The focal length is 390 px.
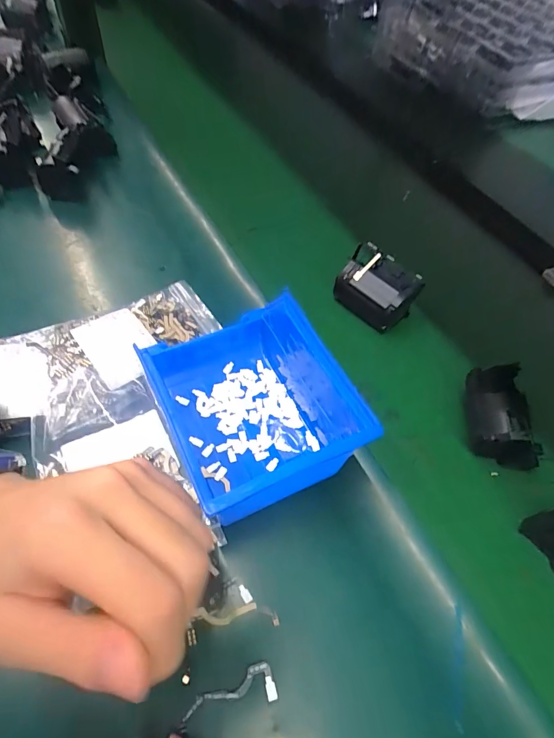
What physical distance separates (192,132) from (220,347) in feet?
2.856

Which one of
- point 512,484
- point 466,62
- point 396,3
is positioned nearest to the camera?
point 512,484

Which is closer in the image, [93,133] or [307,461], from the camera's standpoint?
[307,461]

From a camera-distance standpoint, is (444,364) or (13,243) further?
(13,243)

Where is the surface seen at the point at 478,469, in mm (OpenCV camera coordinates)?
(153, 79, 302)

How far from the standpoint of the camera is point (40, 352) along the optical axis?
29.6cm

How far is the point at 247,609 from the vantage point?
0.218 meters

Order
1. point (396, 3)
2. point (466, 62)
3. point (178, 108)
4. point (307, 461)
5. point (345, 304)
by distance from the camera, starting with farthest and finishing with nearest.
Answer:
point (178, 108), point (396, 3), point (466, 62), point (345, 304), point (307, 461)

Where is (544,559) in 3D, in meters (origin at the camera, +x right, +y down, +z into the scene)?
(0.181, 0.131, 0.264)

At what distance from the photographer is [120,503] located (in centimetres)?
14.3

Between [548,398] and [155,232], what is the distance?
0.488 m

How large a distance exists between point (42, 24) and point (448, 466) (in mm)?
899

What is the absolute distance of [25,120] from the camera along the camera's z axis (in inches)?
18.86

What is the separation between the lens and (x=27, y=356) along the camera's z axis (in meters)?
0.294

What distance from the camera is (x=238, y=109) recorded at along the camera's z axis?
35.79 inches

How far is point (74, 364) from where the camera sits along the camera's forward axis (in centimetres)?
28.8

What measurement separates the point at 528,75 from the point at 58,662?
86.4cm

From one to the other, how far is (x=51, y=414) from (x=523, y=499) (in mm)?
348

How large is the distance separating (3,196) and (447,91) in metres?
0.751

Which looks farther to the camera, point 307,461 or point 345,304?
point 345,304

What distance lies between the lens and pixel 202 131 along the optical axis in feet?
3.136

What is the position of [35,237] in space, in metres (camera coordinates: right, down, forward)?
(-0.258, -0.137, 0.417)

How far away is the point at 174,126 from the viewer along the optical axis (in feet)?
3.149
